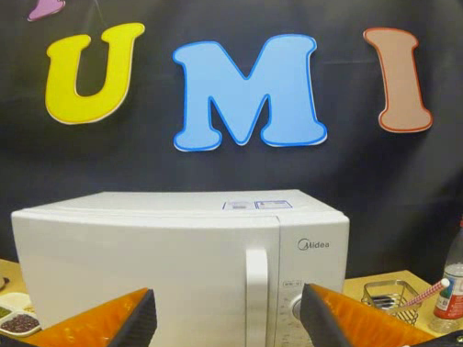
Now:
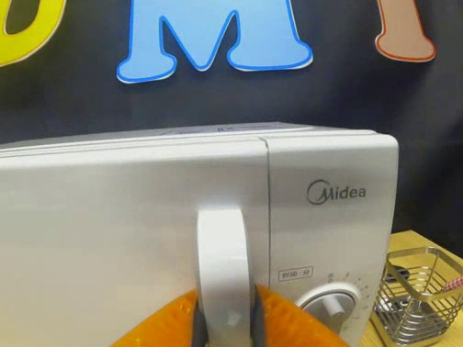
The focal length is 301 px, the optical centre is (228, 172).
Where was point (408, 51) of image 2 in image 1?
[407, 124]
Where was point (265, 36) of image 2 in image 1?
[291, 117]
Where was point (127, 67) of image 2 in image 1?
[182, 138]
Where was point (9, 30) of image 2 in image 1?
[80, 92]
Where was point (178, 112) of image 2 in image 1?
[222, 175]
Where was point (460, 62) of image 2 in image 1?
[453, 128]
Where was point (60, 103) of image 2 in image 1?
[127, 160]
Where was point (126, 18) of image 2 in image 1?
[180, 94]
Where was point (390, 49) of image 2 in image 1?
[391, 123]
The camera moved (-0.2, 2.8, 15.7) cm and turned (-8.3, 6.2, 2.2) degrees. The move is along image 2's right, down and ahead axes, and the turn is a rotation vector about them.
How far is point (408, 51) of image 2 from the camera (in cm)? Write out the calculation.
In image 1: (407, 124)
Lens distortion: too large to triangulate
Depth: about 43.8 cm
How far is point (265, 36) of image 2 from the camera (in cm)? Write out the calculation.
In image 1: (291, 117)
Lens distortion: too large to triangulate
Depth: about 45.0 cm
